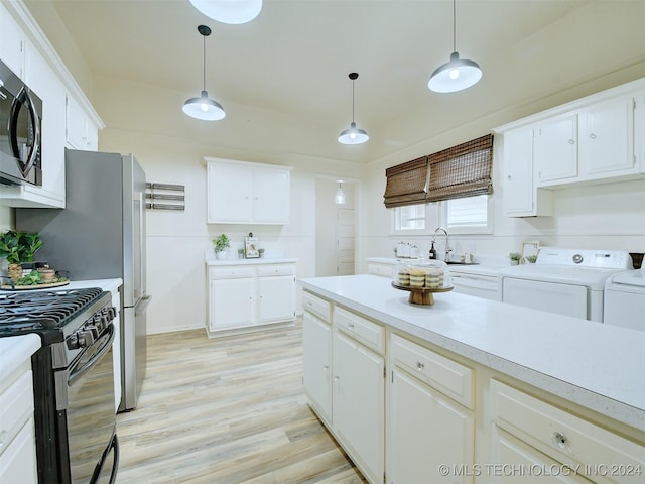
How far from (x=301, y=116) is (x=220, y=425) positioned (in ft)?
14.5

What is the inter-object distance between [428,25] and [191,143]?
10.7 feet

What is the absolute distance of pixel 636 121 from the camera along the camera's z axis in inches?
81.7

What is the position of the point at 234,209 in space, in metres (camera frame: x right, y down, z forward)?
(-1.28, -0.47, 4.08)

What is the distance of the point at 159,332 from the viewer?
3.85 meters

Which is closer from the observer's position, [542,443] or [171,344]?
[542,443]

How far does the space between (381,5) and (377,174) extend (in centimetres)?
290

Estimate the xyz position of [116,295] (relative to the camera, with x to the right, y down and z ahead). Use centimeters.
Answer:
(-142, 37, 193)

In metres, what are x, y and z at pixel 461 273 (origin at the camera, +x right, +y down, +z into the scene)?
(1.48, 0.34, 3.01)

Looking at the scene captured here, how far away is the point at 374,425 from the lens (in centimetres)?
138

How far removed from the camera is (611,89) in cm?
216

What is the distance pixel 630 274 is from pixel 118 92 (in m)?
5.53

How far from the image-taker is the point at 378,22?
2.70 m

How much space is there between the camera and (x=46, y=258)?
1.92 meters

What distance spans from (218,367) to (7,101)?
98.7 inches

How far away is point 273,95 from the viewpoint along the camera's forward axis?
13.3 ft

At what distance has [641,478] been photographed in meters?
0.58

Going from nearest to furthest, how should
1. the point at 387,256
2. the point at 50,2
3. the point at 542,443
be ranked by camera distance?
the point at 542,443 < the point at 50,2 < the point at 387,256

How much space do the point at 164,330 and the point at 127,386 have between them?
191 centimetres

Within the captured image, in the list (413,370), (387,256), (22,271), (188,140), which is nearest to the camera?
(413,370)

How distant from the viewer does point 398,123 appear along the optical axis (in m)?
4.68

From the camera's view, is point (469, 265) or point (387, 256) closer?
point (469, 265)

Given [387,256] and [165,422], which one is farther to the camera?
[387,256]
